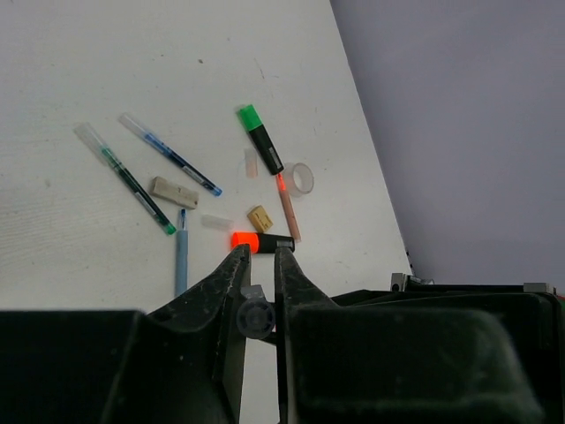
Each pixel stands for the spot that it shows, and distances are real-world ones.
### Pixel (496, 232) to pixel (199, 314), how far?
75.4 centimeters.

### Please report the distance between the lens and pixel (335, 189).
61.6 centimeters.

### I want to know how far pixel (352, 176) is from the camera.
66.1 centimeters.

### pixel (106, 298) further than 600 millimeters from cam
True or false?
False.

